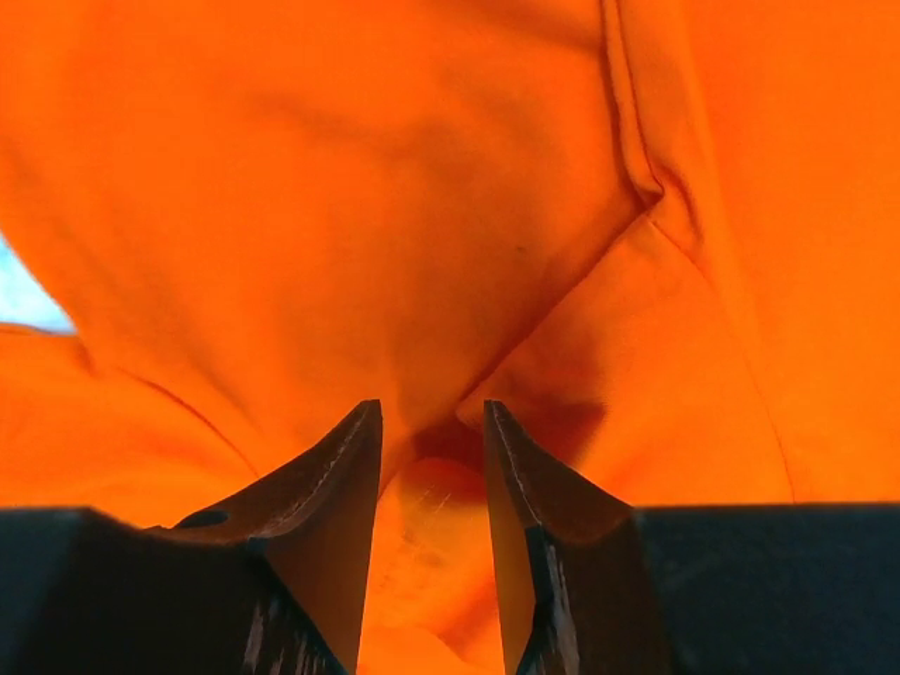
1. How much more forward travel do the fingers need to be level with the orange fabric located at (608, 217)?
Options: 68 millimetres | 16 millimetres | 33 millimetres
33 millimetres
2. quick check: the orange fabric located at (608, 217) left or right of the tool tip
Options: right | left
right
